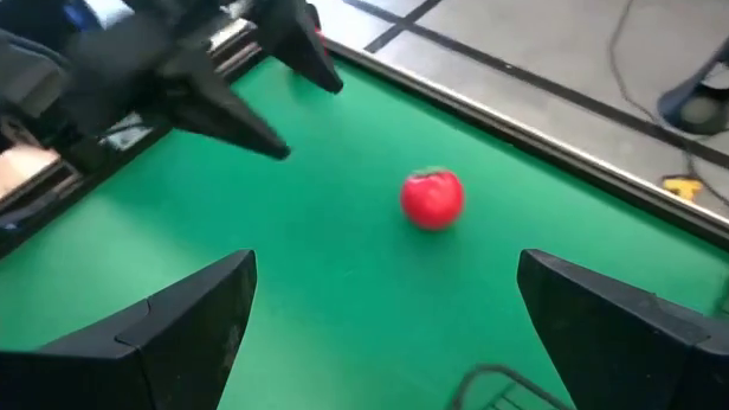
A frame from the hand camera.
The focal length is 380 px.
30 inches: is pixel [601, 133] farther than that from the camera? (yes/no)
Yes.
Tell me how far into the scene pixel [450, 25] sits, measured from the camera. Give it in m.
About 2.124 metres.
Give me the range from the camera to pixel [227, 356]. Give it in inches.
About 3.5 inches.
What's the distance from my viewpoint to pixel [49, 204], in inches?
About 20.0 inches.
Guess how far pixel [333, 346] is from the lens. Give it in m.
About 0.392 metres.
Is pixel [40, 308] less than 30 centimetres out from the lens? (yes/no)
No.
